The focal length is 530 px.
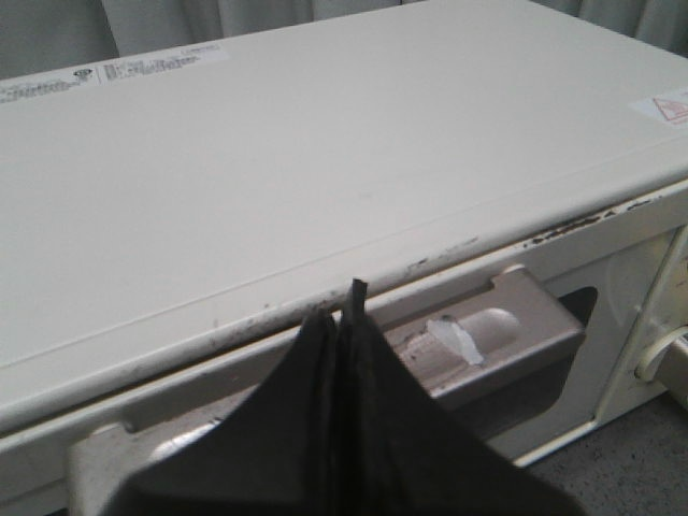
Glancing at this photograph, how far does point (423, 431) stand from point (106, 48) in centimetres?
45.5

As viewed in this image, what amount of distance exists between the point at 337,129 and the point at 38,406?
0.145m

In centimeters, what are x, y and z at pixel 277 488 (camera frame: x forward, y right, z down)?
(5.6, -0.7, 2.7)

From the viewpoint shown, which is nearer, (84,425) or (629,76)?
(84,425)

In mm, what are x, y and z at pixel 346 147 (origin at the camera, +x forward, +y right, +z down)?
(206, 1, -34)

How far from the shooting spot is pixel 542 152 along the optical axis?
19.6 centimetres

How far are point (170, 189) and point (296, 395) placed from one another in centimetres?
12.6

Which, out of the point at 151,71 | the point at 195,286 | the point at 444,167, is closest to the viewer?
the point at 195,286

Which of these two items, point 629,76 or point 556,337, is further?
point 629,76

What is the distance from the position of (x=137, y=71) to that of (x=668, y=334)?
301 millimetres

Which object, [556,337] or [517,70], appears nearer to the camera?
[556,337]

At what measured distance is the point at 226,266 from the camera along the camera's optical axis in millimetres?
151

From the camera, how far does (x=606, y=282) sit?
21.2 centimetres

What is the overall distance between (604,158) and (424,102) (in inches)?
3.17

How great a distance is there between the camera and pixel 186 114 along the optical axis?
0.240 meters

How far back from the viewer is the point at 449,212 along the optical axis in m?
0.167

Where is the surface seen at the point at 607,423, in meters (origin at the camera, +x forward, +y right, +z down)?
(0.307, 0.152, 0.109)

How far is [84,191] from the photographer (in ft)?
0.626

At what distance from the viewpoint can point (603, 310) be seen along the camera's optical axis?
0.223 m

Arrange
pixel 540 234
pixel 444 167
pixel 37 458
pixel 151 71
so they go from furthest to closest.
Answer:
pixel 151 71, pixel 444 167, pixel 540 234, pixel 37 458

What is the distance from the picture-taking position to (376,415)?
0.248 feet

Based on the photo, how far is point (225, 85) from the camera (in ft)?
0.867

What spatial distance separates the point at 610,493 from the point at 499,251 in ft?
0.680
